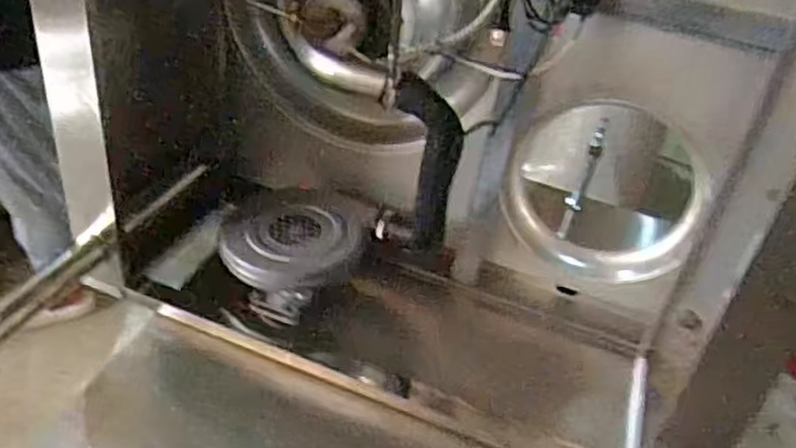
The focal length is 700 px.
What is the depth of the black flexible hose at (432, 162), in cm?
90.4
